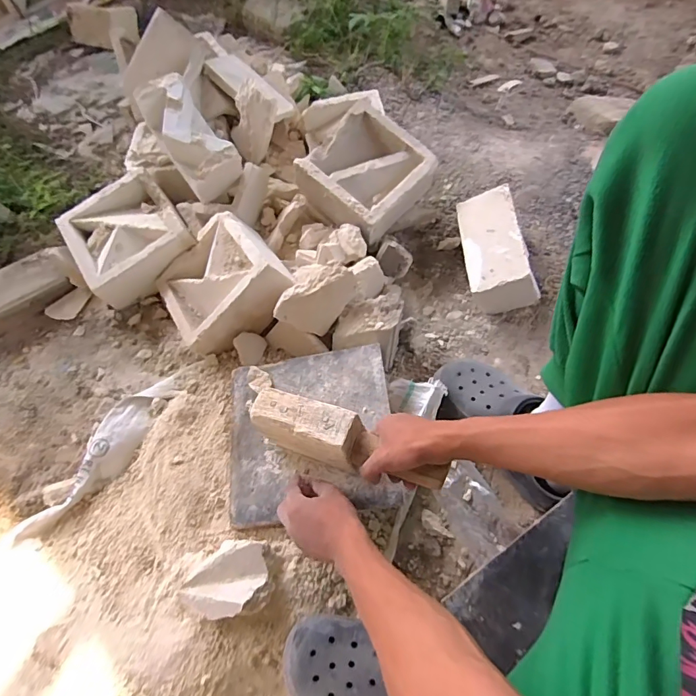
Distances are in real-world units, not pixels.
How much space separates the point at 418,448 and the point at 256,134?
78.8cm

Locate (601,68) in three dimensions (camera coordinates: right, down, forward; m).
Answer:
(0.882, -0.971, 1.520)

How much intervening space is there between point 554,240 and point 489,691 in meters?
0.802

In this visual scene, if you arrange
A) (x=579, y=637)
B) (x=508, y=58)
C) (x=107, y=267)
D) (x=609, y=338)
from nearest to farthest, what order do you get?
(x=579, y=637), (x=609, y=338), (x=107, y=267), (x=508, y=58)

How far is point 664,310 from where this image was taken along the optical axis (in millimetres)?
355

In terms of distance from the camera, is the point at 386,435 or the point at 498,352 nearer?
the point at 386,435

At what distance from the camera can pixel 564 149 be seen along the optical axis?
1.017m

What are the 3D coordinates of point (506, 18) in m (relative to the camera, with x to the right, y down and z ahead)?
(0.607, -1.261, 1.672)

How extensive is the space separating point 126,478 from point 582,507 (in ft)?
2.090

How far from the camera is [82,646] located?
0.561 m

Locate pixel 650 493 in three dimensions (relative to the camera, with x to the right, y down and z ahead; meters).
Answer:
(0.240, 0.115, 0.346)

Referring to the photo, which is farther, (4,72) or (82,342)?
(4,72)

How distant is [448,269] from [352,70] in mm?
667

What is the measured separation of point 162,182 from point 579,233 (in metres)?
0.798

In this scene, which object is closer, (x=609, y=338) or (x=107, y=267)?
(x=609, y=338)

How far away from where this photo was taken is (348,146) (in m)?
0.850

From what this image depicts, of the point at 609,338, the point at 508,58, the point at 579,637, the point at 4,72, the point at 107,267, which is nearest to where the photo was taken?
the point at 579,637

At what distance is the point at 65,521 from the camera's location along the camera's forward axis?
679 millimetres

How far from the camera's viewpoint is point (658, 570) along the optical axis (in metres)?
0.322

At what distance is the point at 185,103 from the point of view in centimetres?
79.5

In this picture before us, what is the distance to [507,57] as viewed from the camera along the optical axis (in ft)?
5.160

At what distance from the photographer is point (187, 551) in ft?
1.926

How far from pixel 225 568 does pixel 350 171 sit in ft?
2.227
